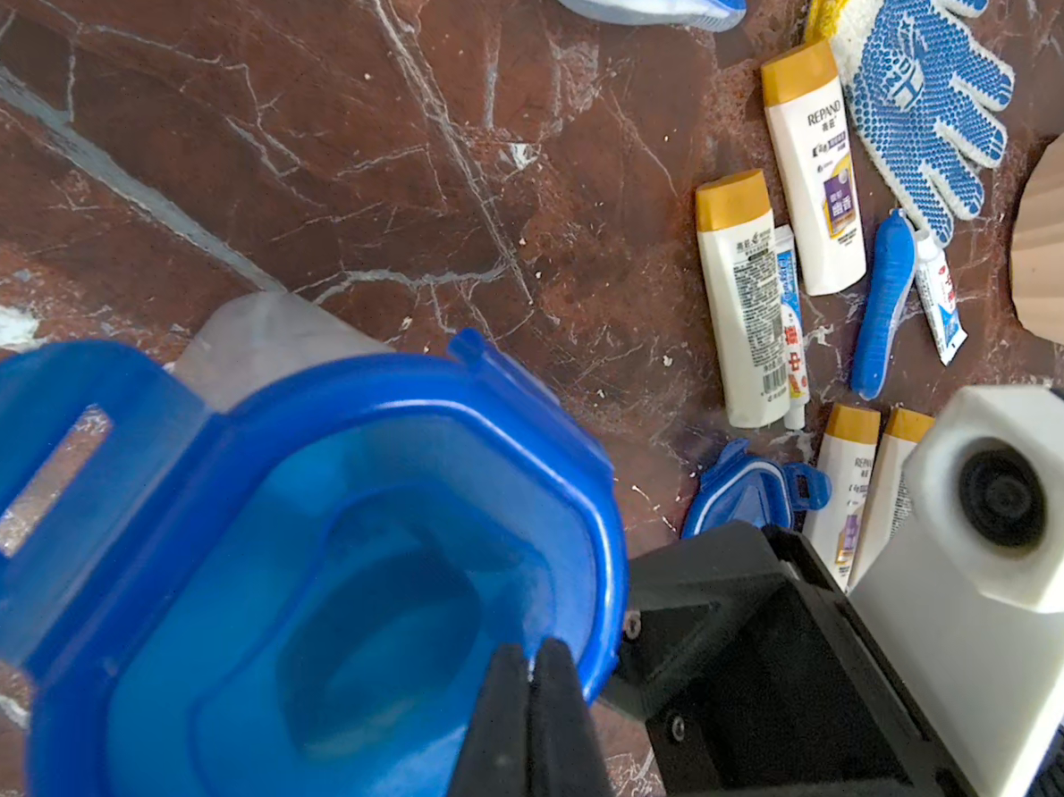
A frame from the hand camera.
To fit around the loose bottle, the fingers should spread 3.7 cm.
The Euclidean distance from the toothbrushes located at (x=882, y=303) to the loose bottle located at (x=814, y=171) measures 11.6 cm.
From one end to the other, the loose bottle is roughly 11.9 cm.
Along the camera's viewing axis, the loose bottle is 30.1 cm out.
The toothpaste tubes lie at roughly 39.4 cm from the camera.
